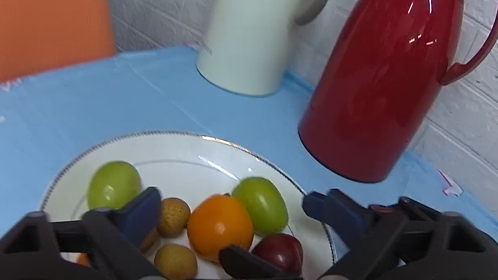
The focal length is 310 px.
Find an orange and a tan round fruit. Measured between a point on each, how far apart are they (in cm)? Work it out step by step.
Orange: pixel (220, 223), depth ≈ 17.2 cm
Tan round fruit: pixel (175, 211), depth ≈ 19.2 cm
Difference in the image plane ≈ 3.2 cm
Depth difference = 19.2 - 17.2 = 2.0 cm
Distance = √(difference in the image plane² + depth difference²) = √(3.2² + 2.0²) = 3.8 cm
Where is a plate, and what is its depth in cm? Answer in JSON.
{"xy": [189, 166], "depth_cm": 25.7}
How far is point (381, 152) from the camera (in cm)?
30.9
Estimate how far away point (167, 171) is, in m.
0.247
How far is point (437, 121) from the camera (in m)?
0.360
